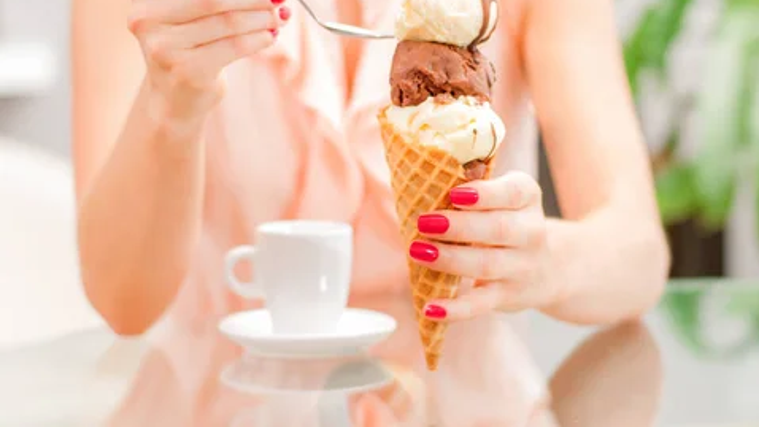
- I'd like to know the width of the ice cream cone at 413,200. I need it in m.
= 0.057
- How long would the white saucer at 307,343 be if I held it up to a ruler? I need it in m.
= 0.104
- wondering how long the vanilla ice cream scoop at 451,126 is
I need it in m.
= 0.065
- What's the distance from my viewpoint to the vanilla ice cream scoop at 451,126? I need it in m.
= 1.049
- How big is the chocolate ice cream scoop at 439,72 along its longest side? I need it in m.
= 0.057
- Before I do anything, I need to know how wide the white ceramic cup is. I need it in m.
= 0.073
- Along whichever side is longest, how long is the ice cream cone at 413,200? I need it in m.
= 0.146
